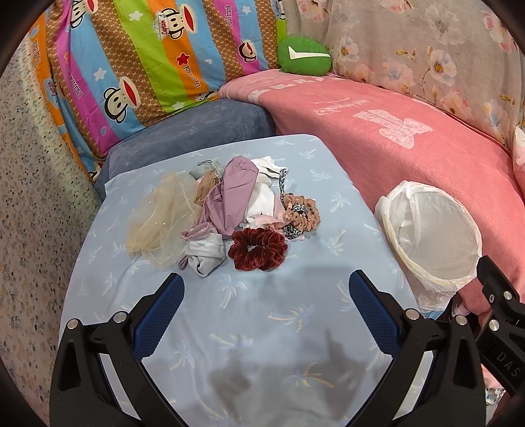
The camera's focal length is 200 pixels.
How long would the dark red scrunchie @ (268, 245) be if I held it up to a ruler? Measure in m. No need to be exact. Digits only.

0.09

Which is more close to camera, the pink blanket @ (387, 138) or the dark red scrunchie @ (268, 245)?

dark red scrunchie

